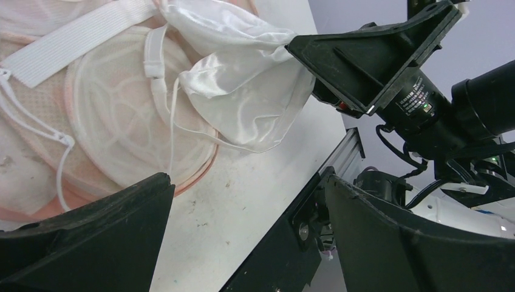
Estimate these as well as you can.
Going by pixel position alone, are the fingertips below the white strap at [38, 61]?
yes

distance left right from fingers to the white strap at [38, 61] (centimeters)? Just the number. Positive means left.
15.5

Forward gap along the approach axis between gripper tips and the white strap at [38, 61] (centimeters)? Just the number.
8.6

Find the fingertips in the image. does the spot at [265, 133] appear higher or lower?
higher

